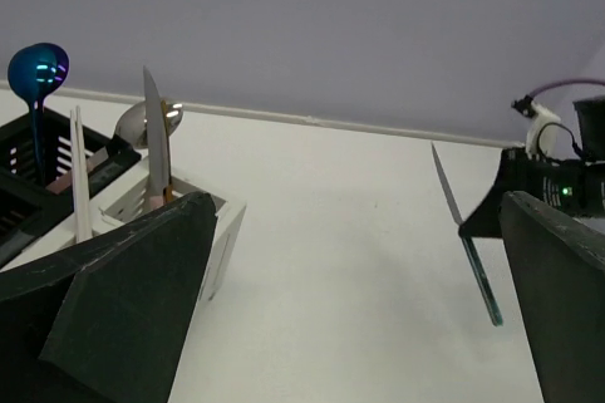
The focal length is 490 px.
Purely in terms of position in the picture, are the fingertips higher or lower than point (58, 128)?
lower
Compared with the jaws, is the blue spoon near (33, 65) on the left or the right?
left
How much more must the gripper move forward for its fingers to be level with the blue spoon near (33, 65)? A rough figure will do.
25 cm
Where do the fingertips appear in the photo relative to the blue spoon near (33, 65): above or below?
below
